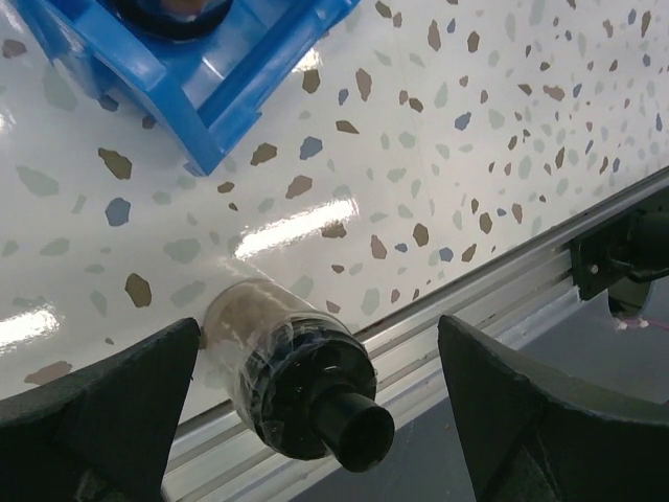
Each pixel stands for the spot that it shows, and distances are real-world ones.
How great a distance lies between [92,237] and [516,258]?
336 millimetres

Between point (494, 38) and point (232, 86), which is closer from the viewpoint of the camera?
point (232, 86)

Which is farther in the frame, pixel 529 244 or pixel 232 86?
pixel 529 244

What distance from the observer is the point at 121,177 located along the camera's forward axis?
21.9 cm

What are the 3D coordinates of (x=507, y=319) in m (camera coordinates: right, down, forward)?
(0.156, 0.061, 0.382)

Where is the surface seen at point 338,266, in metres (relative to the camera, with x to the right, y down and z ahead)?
(-0.002, 0.008, 0.291)

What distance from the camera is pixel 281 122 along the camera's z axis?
10.06 inches

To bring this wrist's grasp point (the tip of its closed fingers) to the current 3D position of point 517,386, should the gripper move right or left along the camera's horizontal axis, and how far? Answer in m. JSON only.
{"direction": "right", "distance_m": 0.044}

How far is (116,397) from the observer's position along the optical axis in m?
0.092

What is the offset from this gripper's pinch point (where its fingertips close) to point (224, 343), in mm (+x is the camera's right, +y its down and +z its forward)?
(-53, 22, 64)

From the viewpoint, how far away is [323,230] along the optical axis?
28.1 cm

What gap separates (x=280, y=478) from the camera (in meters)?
0.291

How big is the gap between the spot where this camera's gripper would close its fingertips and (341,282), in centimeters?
14.6

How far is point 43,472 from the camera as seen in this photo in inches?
2.74

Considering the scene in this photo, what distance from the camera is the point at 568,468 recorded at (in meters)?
0.065

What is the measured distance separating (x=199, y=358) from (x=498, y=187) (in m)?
0.275

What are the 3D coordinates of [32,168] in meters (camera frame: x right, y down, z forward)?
(-0.153, -0.042, 0.200)

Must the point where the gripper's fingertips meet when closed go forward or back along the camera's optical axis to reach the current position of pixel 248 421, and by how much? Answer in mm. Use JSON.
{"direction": "forward", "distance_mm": 24}

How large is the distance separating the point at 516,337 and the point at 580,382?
332mm

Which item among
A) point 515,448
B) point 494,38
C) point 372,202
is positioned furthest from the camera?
point 494,38

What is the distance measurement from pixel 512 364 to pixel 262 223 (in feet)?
0.636

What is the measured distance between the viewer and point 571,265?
41.8 cm

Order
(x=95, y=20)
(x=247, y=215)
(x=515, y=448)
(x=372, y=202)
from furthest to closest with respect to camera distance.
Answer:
(x=372, y=202) > (x=247, y=215) > (x=95, y=20) > (x=515, y=448)

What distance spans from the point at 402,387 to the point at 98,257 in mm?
240

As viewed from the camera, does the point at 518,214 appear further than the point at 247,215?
Yes

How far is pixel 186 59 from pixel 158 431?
19.2 centimetres

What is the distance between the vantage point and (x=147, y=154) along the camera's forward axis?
0.223 meters
